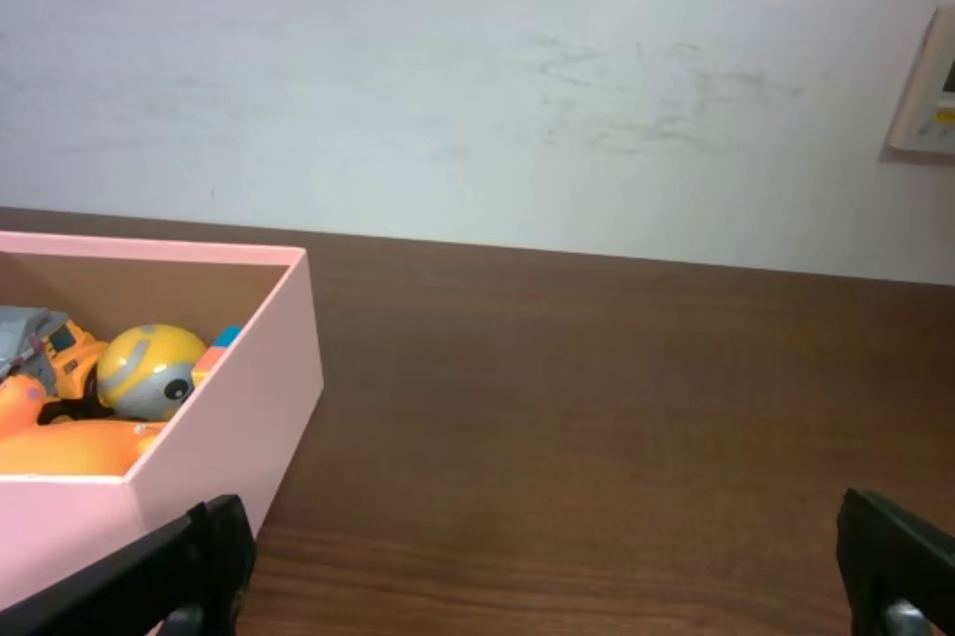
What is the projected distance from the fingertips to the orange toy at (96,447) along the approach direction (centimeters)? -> 12.5 cm along the approach axis.
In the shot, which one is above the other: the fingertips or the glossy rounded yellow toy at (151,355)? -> The glossy rounded yellow toy at (151,355) appears above the fingertips in the shot.
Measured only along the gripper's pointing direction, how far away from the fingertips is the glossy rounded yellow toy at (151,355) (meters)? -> Around 0.207 m forward.
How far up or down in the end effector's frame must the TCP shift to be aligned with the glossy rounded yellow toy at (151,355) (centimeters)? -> The up/down offset of the glossy rounded yellow toy at (151,355) from the tool axis, in the end effector's frame, is 8.1 cm down.
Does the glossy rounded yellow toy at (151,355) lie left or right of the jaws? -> It's left for the glossy rounded yellow toy at (151,355).
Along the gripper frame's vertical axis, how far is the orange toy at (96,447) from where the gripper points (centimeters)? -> The TCP, moving up or down in gripper coordinates to center on the orange toy at (96,447), needs to go 8.2 cm down.
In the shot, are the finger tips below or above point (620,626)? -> In the shot, the finger tips are above point (620,626).
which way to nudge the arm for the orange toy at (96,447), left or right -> Should be left.
